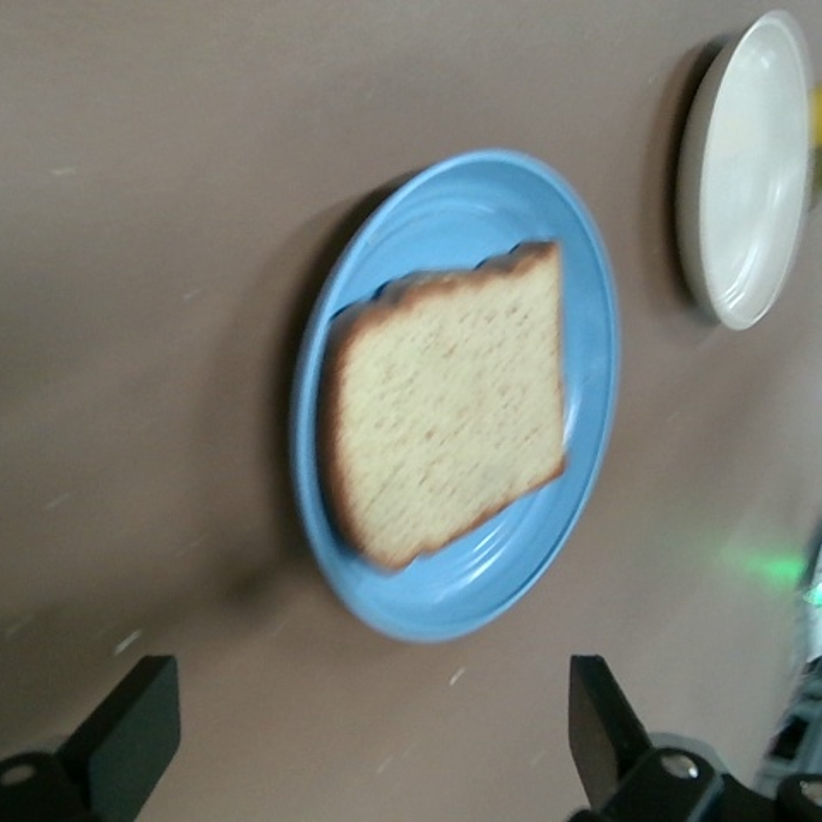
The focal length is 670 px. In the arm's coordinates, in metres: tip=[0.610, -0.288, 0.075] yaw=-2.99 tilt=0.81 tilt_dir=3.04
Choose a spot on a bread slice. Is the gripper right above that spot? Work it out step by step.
Bread slice: at (440, 415)
Spot straight below the gripper: (203, 557)
Error right in the picture ≈ 0.092 m
Error up in the picture ≈ 0.034 m
Picture right, in the arm's axes = (cos(yaw), sin(yaw)) = (cos(-2.99), sin(-2.99)) = (-0.989, -0.151)
Picture up, in the arm's axes = (-sin(yaw), cos(yaw)) = (0.151, -0.989)
Move = error right · picture right + error up · picture up = 0.092 · (-0.989, -0.151) + 0.034 · (0.151, -0.989) = (-0.086, -0.048) m
New position = tip + move = (0.610, -0.288) + (-0.086, -0.048) = (0.524, -0.336) m
Length of the move = √((-0.086)² + (-0.048)²) = 0.098 m
Lined up (within 0.02 m)? 0.098 ≥ 0.02, so no
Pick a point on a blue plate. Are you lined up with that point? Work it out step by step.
Blue plate: at (475, 204)
Spot straight below the gripper: (203, 557)
Error right in the picture ≈ 0.126 m
Error up in the picture ≈ 0.114 m
Picture right, in the arm's axes = (cos(yaw), sin(yaw)) = (cos(-2.99), sin(-2.99)) = (-0.989, -0.151)
Picture up, in the arm's axes = (-sin(yaw), cos(yaw)) = (0.151, -0.989)
Move = error right · picture right + error up · picture up = 0.126 · (-0.989, -0.151) + 0.114 · (0.151, -0.989) = (-0.107, -0.132) m
New position = tip + move = (0.610, -0.288) + (-0.107, -0.132) = (0.503, -0.420) m
Length of the move = √((-0.107)² + (-0.132)²) = 0.170 m
Lined up (within 0.02 m)? 0.170 ≥ 0.02, so no
